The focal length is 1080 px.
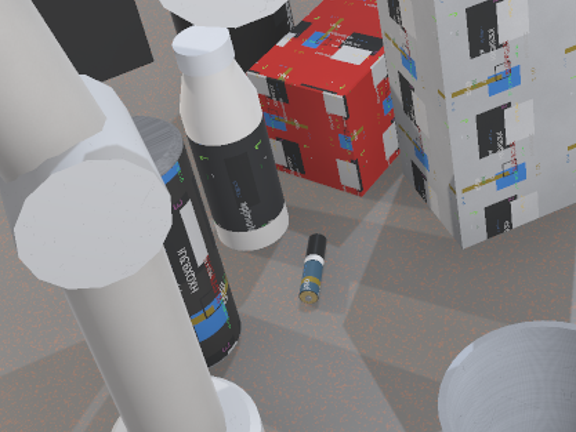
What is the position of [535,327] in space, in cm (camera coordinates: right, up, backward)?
(9.4, -4.2, -41.1)

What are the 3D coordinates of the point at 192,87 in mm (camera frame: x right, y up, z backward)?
(-49, 66, -553)

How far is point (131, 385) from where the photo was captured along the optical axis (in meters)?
0.433

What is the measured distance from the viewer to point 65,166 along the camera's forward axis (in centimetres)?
34.8

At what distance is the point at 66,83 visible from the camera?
349mm

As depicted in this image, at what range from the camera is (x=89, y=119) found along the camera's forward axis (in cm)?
35.9

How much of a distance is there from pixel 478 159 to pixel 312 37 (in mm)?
140

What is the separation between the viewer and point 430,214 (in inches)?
24.13

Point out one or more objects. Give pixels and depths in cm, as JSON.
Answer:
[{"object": "bottle", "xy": [228, 141], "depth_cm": 56.6}, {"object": "battery", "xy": [312, 268], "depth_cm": 58.4}, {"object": "box", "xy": [332, 93], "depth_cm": 59.0}]

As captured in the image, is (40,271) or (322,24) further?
(322,24)

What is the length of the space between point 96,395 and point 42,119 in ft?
0.819

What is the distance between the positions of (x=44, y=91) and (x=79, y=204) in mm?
40

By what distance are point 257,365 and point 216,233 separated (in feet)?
0.351

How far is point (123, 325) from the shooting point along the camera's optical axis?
1.339ft

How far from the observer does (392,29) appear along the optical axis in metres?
0.555

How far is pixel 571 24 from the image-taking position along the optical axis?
20.46 inches
